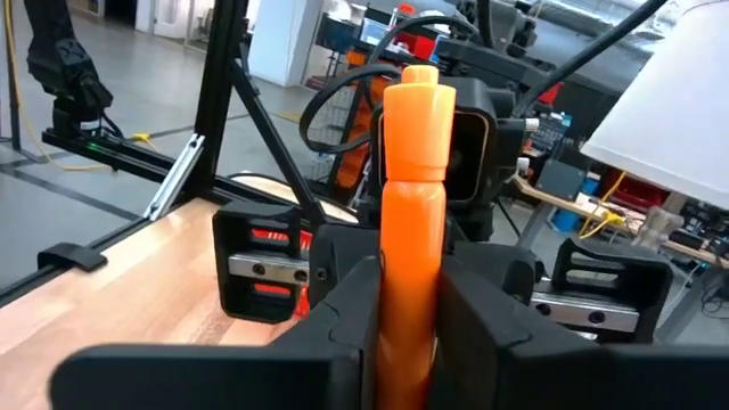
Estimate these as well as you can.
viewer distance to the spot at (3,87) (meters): 2.087
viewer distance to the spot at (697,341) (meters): 2.581
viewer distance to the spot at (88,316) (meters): 0.344
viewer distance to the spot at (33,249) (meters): 1.471
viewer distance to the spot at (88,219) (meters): 1.752
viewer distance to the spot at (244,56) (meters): 0.542
